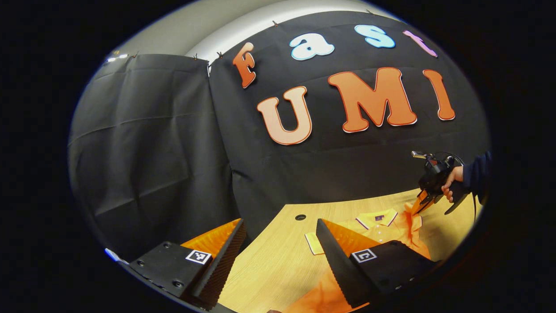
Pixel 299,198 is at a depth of 80.9 cm.
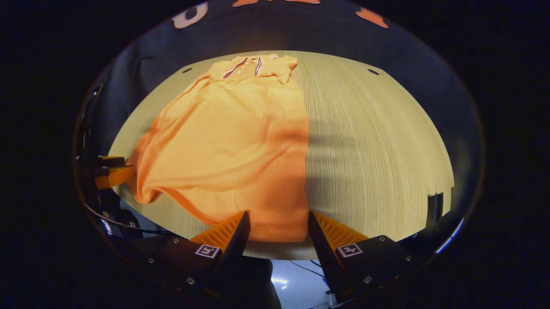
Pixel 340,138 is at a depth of 18.6 cm.
